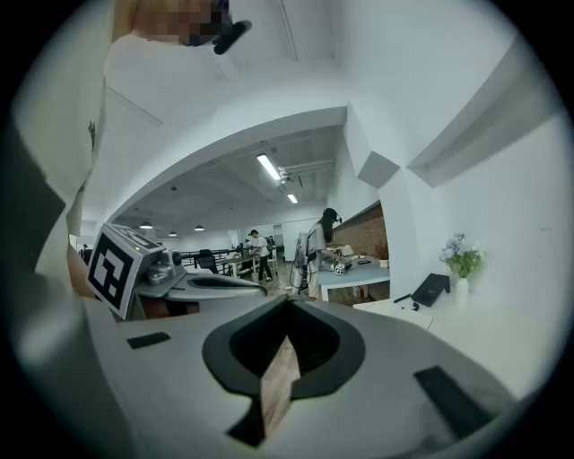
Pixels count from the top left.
What is the Euclidean distance between the spot at (293,194) and the spot at (303,260)? In m, please.
3.10 metres
What is the Euclidean distance between the spot at (195,161) and the spot at (381,133)? In m, please.
1.77 metres
What is the Euclidean distance between the spot at (298,210) and the spot at (204,115)? In m, please.
3.50 metres
Of the two, the spot at (298,210) and the spot at (195,161), which is closest to the camera?
the spot at (195,161)
Given the spot at (204,115) and the spot at (381,133), return the one farther from the camera.
the spot at (204,115)
Looking at this photo, is the spot at (369,287) or the spot at (293,194) farther from where the picture was taken?
the spot at (293,194)
Give me the range from the camera to the spot at (303,260). In m, please.
1.61 metres
